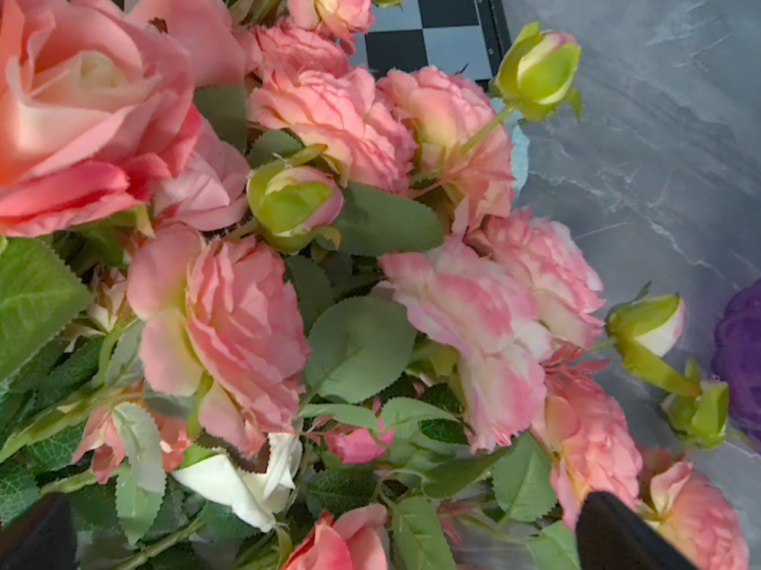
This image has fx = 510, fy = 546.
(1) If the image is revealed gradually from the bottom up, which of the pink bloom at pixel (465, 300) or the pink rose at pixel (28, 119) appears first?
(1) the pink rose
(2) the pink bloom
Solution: 2
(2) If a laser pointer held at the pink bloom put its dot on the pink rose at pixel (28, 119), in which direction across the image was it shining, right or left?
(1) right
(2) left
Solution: 2
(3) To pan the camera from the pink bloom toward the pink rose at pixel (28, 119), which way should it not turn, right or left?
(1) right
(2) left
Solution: 1
